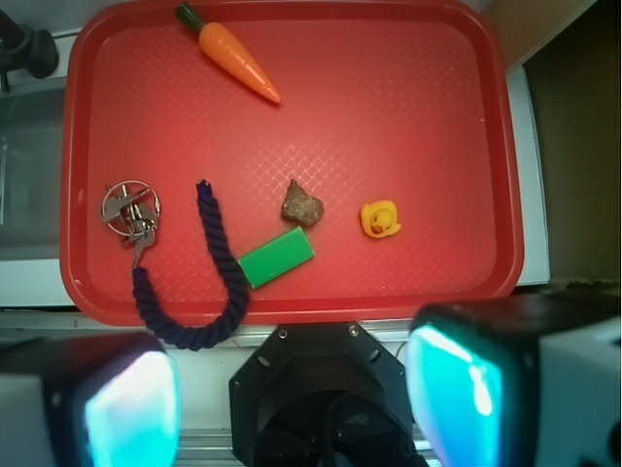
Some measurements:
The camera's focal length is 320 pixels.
Is the separation between the red tray @ (486, 146) and the camera under 20 cm?
a. No
b. Yes
a.

From the brown rock @ (302, 204), how far is the carrot @ (238, 53)?
a. 10.7 cm
b. 15.0 cm
c. 20.9 cm
b.

the camera and the keys @ (131, 212) more than 40 cm apart?
a. No
b. Yes
a.

